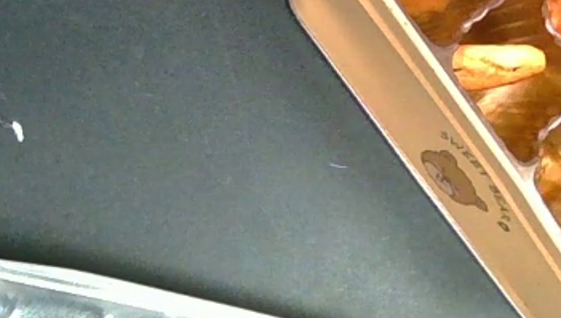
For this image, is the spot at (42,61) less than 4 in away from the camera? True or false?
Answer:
False
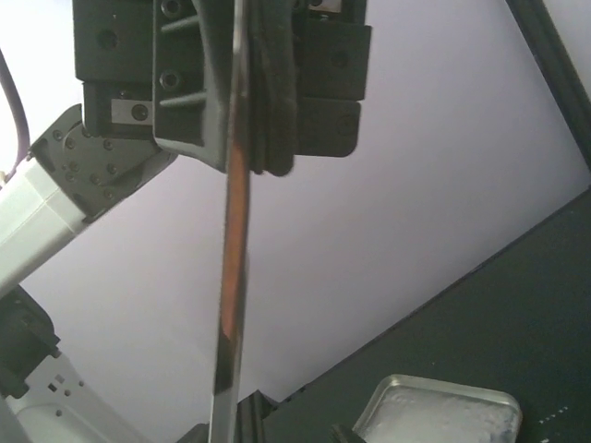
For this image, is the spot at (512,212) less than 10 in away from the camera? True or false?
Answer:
False
